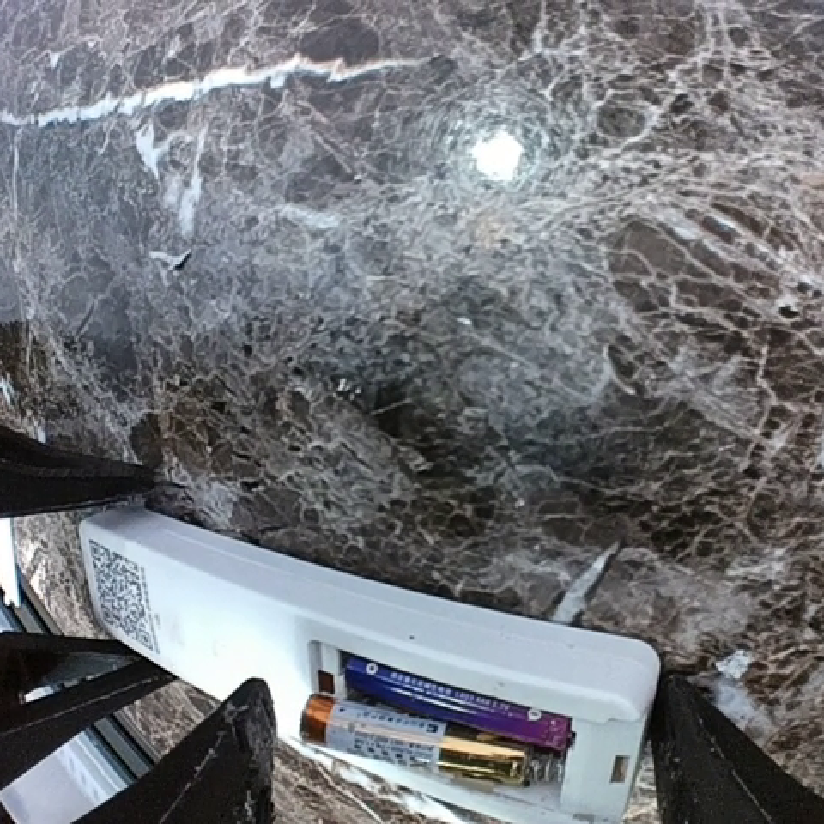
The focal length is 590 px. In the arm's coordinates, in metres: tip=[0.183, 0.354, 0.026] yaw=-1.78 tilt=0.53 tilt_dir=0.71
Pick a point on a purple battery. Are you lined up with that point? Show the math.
Purple battery: at (405, 690)
Going straight down, the gripper lands at: (463, 711)
Error right in the image ≈ -0.009 m
Error up in the image ≈ 0.004 m
Image right, in the arm's axes = (cos(yaw), sin(yaw)) = (cos(-1.78), sin(-1.78)) = (-0.208, -0.978)
Image up, in the arm's axes = (-sin(yaw), cos(yaw)) = (0.978, -0.208)
Move = error right * image right + error up * image up = -0.009 * (-0.208, -0.978) + 0.004 * (0.978, -0.208) = (0.006, 0.008) m
New position = tip + move = (0.183, 0.354) + (0.006, 0.008) = (0.189, 0.362) m
Distance to move = sqrt(0.006^2 + 0.008^2) = 0.010 m
Lined up (within 0.02 m)? 0.010 < 0.02, so yes
